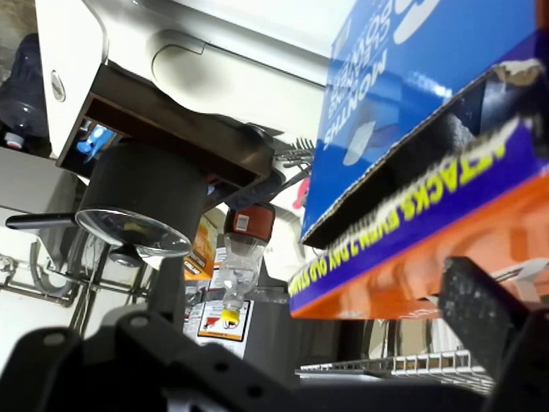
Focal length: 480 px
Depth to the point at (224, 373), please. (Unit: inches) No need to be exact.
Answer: It's 3 inches away.
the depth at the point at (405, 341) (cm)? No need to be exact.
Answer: The depth is 111 centimeters.
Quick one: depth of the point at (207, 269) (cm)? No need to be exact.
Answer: Estimated at 110 centimeters.
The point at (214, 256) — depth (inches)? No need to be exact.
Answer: Maybe 45 inches.
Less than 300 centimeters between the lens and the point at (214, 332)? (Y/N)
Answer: Y.
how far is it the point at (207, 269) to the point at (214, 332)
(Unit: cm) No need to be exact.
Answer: About 29 centimeters apart.
